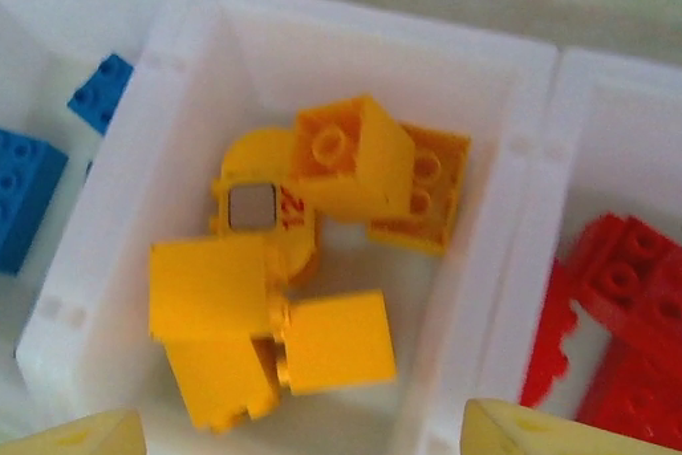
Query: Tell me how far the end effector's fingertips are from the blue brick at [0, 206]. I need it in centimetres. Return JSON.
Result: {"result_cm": 20.1}
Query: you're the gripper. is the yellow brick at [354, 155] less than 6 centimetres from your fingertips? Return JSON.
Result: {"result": false}
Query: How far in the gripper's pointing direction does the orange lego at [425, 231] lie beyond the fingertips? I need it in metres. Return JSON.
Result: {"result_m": 0.116}
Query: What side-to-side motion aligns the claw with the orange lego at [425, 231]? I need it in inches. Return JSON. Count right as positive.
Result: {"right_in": 2.0}
